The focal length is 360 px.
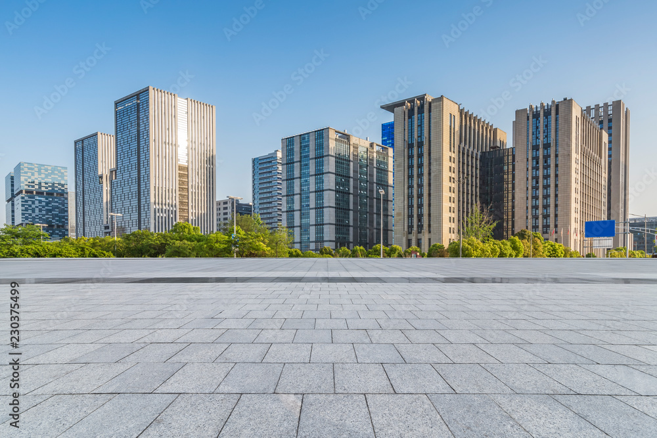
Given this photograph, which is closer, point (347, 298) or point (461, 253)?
point (347, 298)

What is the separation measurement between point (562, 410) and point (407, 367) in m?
1.41

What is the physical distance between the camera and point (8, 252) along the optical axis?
4078 centimetres

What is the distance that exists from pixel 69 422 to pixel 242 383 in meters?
1.33

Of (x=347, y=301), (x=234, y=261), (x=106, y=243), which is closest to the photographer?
(x=347, y=301)

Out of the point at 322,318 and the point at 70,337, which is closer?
the point at 70,337

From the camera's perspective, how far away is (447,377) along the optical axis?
359cm

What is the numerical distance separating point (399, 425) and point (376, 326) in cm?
312

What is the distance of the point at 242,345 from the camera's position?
471 cm

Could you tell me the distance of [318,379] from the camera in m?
3.54

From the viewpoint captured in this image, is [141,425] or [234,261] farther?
[234,261]

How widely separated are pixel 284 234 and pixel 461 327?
177 ft

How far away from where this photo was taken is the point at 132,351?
4.44 meters

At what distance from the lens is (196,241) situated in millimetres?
55188

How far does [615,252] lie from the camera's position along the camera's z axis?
258 ft

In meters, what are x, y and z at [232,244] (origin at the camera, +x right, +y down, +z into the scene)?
(-11.84, 3.17, 45.19)

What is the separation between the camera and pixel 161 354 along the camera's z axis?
4.33 metres

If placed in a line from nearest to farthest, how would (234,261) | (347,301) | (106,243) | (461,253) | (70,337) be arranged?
(70,337) < (347,301) < (234,261) < (461,253) < (106,243)

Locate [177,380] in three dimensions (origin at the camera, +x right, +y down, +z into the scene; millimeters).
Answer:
(-1449, 1553, 3506)

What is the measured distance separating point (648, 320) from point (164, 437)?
24.7 ft

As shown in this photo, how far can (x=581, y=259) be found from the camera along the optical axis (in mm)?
43812

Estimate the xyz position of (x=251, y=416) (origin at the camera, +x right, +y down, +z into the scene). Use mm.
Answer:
(-582, 1504, 2775)

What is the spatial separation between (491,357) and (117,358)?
14.1 ft
